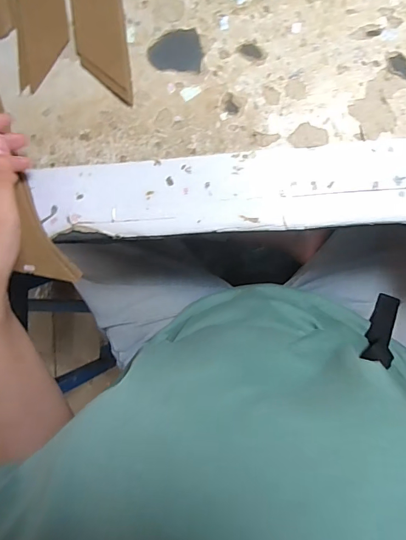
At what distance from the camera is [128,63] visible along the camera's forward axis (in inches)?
12.36

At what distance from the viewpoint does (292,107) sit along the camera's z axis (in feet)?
1.00

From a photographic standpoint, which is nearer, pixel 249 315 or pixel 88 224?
pixel 88 224

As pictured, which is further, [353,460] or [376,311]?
[376,311]

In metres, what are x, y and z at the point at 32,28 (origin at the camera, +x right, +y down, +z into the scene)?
(-0.140, -0.198, 0.317)

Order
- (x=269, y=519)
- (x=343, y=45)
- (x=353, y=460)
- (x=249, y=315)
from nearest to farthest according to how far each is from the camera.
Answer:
1. (x=269, y=519)
2. (x=353, y=460)
3. (x=343, y=45)
4. (x=249, y=315)

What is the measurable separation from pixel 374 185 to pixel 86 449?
256 mm

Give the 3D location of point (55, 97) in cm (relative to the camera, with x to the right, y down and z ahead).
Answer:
(-12.1, -14.2, 32.4)

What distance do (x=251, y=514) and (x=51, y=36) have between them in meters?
0.35

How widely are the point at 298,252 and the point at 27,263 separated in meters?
0.34

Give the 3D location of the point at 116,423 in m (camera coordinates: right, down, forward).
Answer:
(-0.044, 0.076, 0.219)

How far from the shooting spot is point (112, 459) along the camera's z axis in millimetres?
203

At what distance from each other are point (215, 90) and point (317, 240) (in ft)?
0.94

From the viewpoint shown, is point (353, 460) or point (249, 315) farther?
point (249, 315)

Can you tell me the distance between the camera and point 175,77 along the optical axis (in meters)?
0.31

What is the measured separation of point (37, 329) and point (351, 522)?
1180mm

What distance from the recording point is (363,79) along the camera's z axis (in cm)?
29.9

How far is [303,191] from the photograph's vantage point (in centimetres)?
31.1

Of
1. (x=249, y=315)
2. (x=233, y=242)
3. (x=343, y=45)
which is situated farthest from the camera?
(x=233, y=242)

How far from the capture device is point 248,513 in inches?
6.97

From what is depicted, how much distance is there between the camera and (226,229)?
319mm

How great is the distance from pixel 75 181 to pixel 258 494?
0.25 m

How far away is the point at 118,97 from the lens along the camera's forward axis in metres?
0.32
